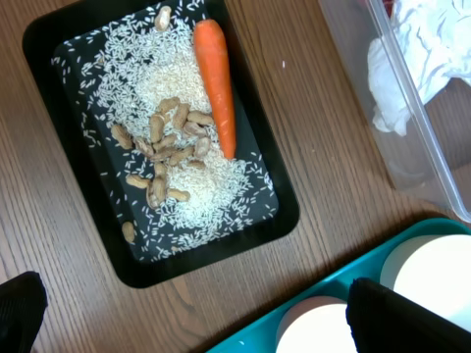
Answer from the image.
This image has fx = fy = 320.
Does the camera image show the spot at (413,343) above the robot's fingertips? No
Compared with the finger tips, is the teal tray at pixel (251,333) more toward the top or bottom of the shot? Bottom
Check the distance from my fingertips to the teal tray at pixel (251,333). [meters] Around 0.294 m
